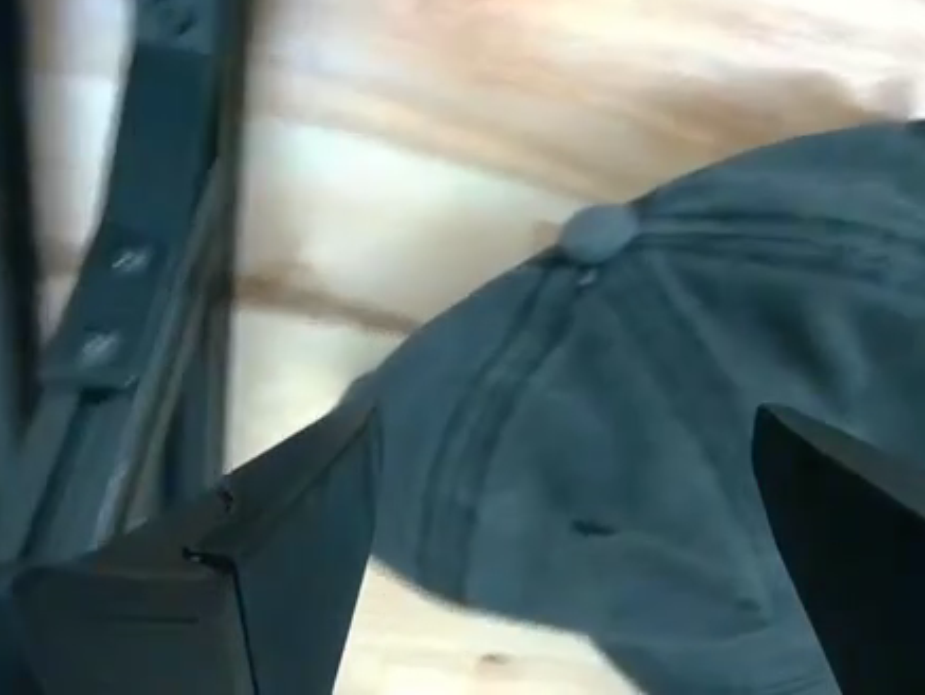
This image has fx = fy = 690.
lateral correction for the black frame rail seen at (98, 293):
left
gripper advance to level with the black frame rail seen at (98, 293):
4.4 centimetres
